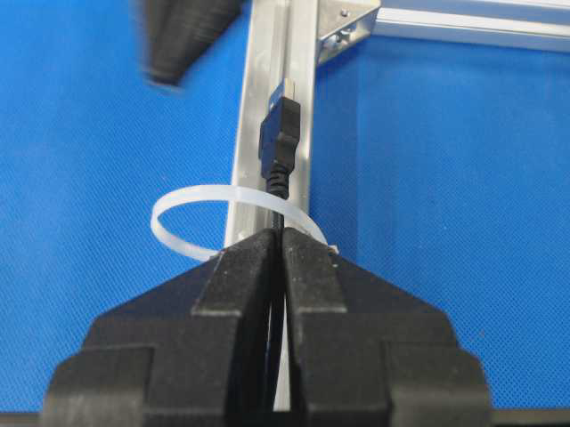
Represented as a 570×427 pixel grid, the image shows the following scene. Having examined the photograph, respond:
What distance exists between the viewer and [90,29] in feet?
0.96

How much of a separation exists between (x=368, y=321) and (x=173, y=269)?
160mm

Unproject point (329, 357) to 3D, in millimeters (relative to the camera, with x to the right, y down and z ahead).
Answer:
(6, 17, 73)

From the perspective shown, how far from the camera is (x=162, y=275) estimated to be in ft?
0.75

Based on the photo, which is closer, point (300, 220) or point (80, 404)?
point (80, 404)

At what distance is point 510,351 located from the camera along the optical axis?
0.22 metres

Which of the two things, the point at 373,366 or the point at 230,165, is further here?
the point at 230,165

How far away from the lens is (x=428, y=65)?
0.951ft

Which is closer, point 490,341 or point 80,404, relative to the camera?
point 80,404

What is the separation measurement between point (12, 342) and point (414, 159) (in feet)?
0.59

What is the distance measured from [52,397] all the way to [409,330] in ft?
0.15

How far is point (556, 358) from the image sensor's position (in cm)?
21.9

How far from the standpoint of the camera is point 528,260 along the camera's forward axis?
0.24 m

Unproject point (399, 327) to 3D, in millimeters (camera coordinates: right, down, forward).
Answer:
(16, 14, 79)

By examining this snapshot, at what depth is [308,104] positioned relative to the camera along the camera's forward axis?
0.806 feet

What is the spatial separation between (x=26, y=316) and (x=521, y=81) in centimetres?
24.9

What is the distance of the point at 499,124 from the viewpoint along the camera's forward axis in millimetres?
273
